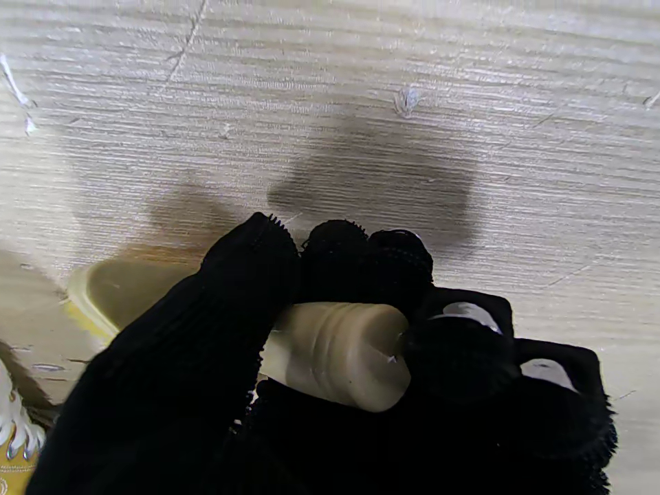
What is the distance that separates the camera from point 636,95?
0.288 ft

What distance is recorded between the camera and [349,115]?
0.317ft

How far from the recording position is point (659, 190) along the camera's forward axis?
0.349ft

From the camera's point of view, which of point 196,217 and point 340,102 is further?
point 196,217

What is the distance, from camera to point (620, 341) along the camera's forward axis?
6.53 inches

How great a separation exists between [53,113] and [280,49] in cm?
6.3

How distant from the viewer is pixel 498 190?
110 millimetres

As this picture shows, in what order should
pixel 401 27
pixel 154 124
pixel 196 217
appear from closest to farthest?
pixel 401 27
pixel 154 124
pixel 196 217

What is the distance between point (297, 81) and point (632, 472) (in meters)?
0.44

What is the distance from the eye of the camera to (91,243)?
0.449 feet

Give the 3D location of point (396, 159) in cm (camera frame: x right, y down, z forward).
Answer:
(1.9, -2.4, 10.5)

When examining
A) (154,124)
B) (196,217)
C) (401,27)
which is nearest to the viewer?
(401,27)

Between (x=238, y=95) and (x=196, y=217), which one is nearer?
(x=238, y=95)

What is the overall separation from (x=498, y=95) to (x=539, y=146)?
0.02 m

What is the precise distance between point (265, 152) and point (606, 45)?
0.08 metres

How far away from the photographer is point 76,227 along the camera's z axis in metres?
0.13

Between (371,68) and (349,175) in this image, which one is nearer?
(371,68)

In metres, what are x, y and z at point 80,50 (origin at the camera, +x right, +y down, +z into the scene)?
(-0.057, -0.045, 0.089)

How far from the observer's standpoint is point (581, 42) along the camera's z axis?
80 mm

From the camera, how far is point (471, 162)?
0.341 ft

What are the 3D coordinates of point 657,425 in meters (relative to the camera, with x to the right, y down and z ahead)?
(0.225, 0.122, 0.241)

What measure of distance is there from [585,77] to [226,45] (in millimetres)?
82

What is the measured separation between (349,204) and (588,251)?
0.09 m
